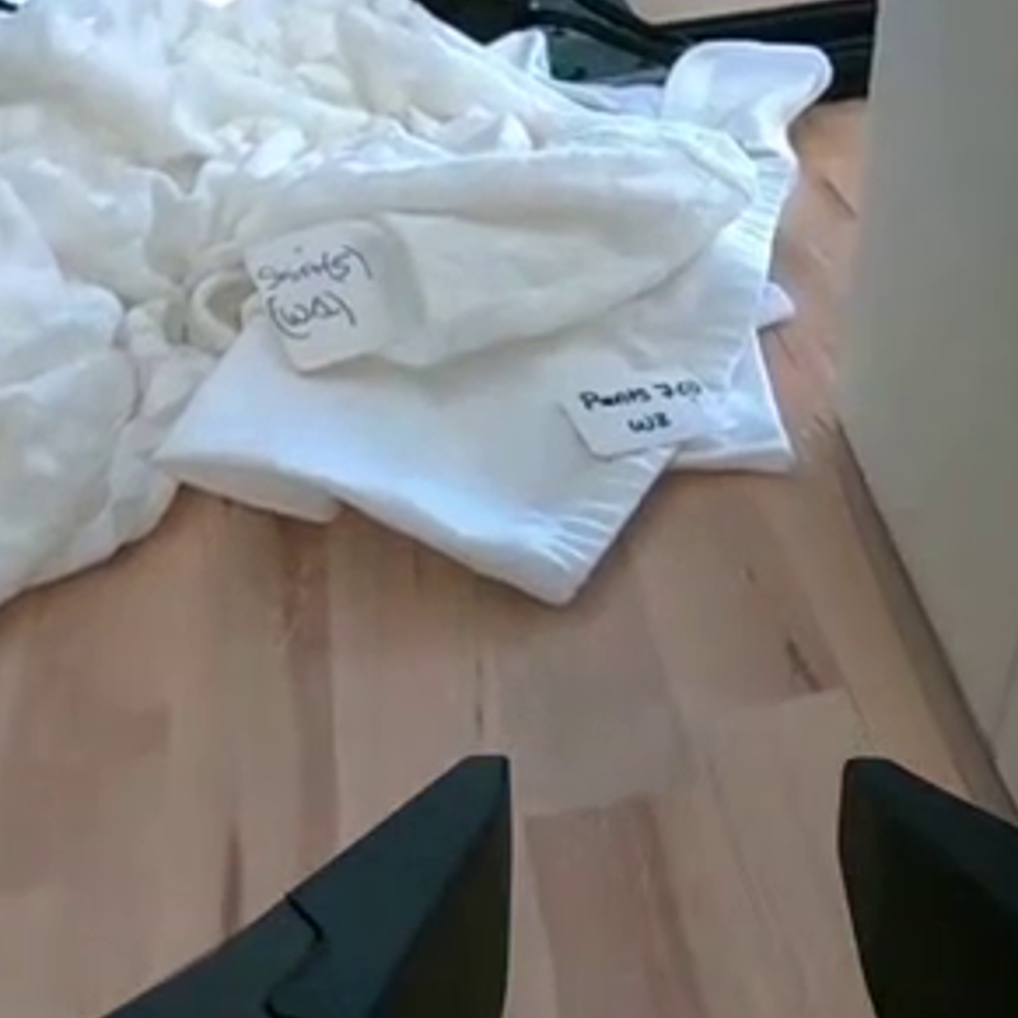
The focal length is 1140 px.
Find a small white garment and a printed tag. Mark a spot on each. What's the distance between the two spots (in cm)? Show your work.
Small white garment: at (421, 435), depth: about 33.5 cm
Printed tag: at (313, 271), depth: about 35.2 cm
Offset across the image: about 6.5 cm
Depth offset = 35.2 - 33.5 = 1.7 cm
Distance = sqrt(offset across the image^2 + depth offset^2) = sqrt(6.5^2 + 1.7^2) = 6.7 cm
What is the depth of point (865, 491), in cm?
33.6
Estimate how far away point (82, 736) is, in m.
0.292
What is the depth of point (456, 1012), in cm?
7.9
